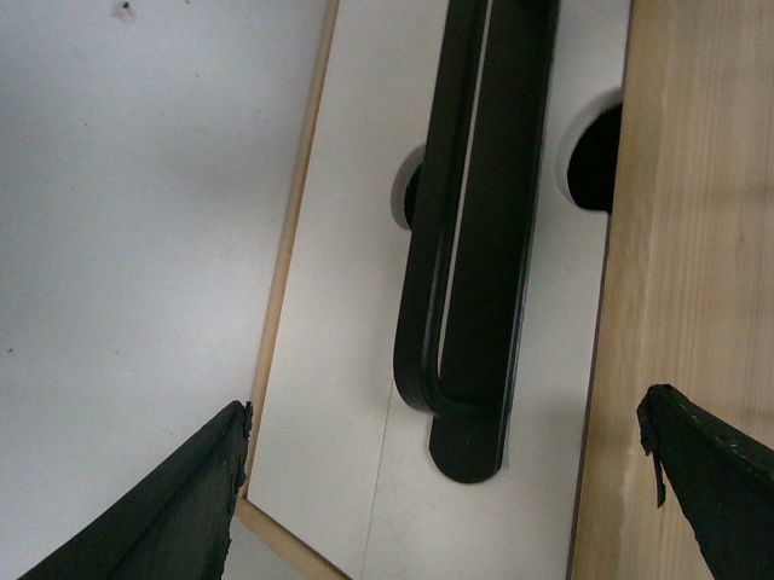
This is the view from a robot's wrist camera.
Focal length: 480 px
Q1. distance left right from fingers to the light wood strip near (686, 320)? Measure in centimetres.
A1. Something like 7.7 cm to the right.

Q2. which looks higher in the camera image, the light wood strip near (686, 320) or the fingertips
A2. In the camera image, the light wood strip near (686, 320) appears higher than the fingertips.

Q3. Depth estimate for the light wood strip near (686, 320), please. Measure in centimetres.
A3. Maybe 13.6 cm.

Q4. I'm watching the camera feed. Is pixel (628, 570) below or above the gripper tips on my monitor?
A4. In the frame, pixel (628, 570) is below the gripper tips.

